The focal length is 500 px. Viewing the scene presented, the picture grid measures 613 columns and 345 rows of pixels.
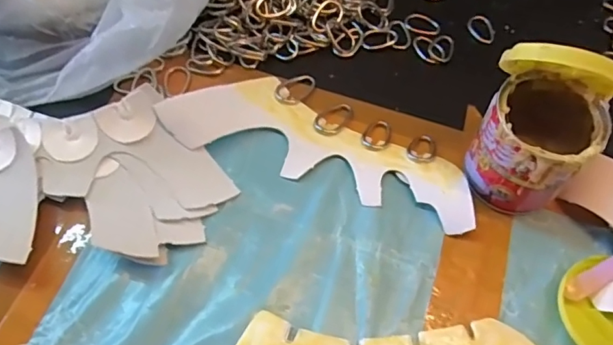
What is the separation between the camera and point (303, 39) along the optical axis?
0.393 m

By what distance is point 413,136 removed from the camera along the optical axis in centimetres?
35.3

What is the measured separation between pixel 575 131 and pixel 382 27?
17.1 cm

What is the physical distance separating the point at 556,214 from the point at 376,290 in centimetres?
13.3

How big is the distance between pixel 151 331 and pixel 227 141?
0.431ft

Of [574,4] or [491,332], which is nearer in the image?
[491,332]

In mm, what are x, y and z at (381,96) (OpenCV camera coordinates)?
(57, -57, 379)

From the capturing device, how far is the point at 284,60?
1.271 ft

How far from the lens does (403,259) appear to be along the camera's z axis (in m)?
0.311

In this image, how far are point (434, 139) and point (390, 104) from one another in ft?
0.150

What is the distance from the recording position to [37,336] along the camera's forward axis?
0.291 m

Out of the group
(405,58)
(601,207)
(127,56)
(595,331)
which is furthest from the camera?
(405,58)

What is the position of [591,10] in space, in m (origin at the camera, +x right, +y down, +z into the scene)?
(0.243, -0.137, 0.420)

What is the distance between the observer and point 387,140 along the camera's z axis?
0.350m

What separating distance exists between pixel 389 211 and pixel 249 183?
0.095 meters

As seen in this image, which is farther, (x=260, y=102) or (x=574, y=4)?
(x=574, y=4)

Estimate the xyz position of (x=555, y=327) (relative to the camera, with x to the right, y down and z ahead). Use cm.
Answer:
(14.8, 9.2, 28.8)

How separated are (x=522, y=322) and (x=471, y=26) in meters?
0.236

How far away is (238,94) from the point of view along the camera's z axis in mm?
360

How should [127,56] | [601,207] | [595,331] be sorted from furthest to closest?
[127,56], [601,207], [595,331]

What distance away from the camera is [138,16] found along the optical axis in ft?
1.148

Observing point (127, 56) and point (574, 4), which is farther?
point (574, 4)

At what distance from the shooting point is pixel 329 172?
34.1 cm
